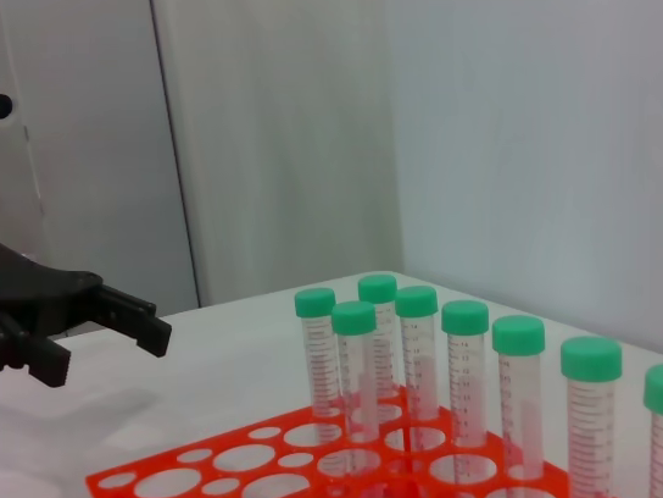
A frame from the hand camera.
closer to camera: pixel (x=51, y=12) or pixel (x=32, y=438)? That's pixel (x=32, y=438).
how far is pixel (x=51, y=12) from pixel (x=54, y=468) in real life They're about 51.2 in apart.
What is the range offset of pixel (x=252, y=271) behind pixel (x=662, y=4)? Just about 39.3 in.
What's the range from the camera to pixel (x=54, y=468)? It's roughly 19.5 in from the lens.
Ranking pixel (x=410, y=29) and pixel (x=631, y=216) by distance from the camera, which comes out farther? Probably pixel (x=410, y=29).
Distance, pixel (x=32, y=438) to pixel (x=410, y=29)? Just about 21.1 in.
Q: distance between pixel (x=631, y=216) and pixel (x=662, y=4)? About 6.3 in apart.
